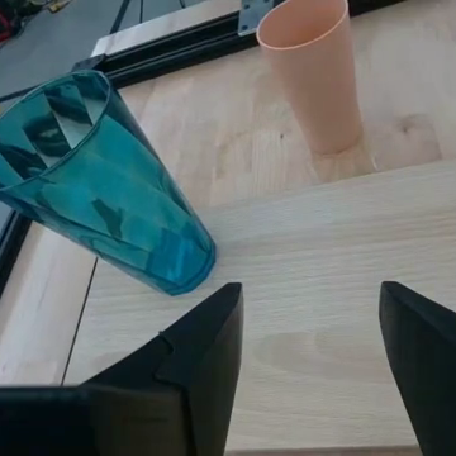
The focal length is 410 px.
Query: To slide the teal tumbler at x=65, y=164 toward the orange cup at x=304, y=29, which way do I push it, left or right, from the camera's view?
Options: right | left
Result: right
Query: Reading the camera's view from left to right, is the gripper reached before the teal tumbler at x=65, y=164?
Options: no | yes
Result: no
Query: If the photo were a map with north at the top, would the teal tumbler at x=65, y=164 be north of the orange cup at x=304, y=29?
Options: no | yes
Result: no
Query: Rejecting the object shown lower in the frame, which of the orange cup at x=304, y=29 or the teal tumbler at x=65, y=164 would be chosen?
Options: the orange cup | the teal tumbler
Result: the orange cup
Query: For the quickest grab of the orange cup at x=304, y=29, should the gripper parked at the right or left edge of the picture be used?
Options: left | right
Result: right
